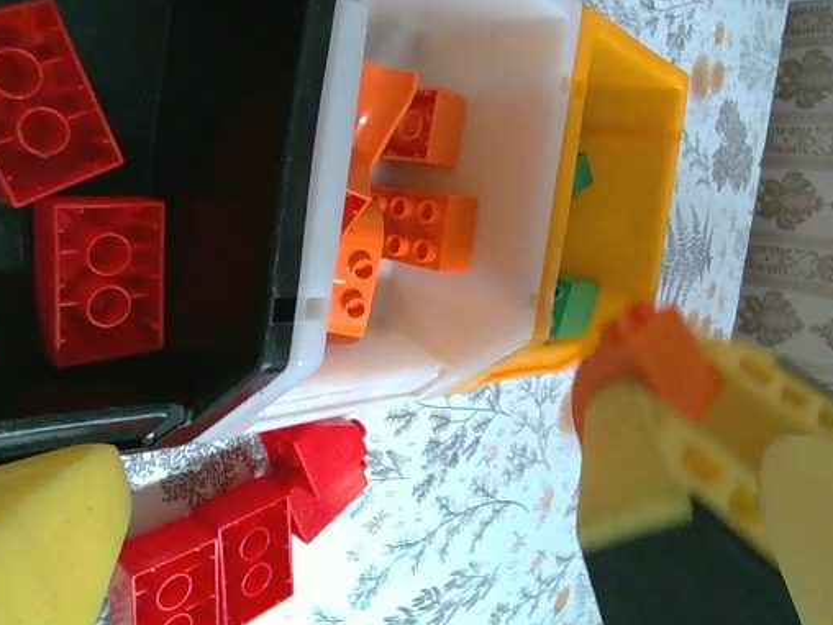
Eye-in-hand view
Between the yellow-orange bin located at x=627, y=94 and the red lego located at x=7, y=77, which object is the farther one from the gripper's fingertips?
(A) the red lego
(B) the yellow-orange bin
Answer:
(B)
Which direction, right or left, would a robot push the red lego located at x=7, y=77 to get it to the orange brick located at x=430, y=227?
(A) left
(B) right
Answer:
(B)
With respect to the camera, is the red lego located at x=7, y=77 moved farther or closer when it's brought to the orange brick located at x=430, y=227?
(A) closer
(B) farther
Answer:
(B)
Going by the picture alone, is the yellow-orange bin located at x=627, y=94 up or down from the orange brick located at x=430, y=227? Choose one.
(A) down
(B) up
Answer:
(B)
